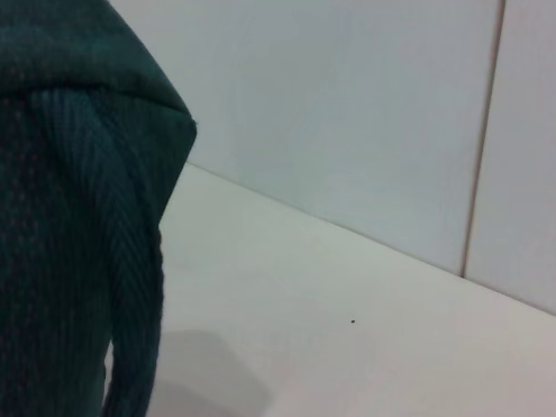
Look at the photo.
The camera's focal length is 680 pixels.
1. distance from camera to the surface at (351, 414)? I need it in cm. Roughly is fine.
27 cm.
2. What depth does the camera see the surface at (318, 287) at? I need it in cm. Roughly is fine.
36 cm.
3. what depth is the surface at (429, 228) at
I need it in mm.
375 mm.
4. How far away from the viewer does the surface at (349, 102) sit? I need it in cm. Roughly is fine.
38 cm.
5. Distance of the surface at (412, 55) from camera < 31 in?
Yes.
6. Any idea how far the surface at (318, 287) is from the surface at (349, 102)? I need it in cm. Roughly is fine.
11 cm.
